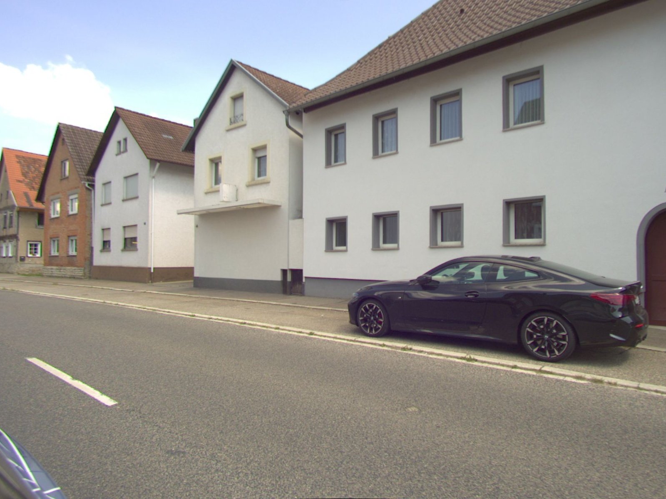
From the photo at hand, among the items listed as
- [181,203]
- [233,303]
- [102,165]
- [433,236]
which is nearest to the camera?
[433,236]

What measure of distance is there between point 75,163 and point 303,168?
2146 centimetres

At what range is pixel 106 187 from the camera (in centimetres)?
2601

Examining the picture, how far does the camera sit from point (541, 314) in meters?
5.39

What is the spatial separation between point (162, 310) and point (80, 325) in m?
2.54

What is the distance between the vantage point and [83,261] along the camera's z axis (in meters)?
27.1

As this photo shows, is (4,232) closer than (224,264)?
No

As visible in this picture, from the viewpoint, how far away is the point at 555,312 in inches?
210

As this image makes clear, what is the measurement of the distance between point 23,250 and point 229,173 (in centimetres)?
3214

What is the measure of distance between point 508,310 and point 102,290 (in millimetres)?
19356

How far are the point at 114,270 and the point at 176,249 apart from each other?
4565mm

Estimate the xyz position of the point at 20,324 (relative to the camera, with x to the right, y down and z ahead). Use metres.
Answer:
(-7.11, 1.67, 9.72)

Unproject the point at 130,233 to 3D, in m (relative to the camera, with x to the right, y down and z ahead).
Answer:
(-11.18, -0.87, 23.37)

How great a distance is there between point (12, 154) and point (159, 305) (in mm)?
39554

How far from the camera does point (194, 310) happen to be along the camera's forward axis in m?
11.7

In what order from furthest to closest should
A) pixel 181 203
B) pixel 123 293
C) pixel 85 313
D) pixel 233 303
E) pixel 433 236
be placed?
pixel 181 203
pixel 123 293
pixel 233 303
pixel 85 313
pixel 433 236

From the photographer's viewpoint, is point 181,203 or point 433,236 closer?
point 433,236

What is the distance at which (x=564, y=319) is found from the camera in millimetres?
5248

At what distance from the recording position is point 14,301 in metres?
15.7

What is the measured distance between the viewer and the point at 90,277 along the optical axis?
27.1 metres

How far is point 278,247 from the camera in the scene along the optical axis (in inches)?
578

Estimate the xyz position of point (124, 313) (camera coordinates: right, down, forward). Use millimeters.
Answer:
(-5728, 1708, 11633)
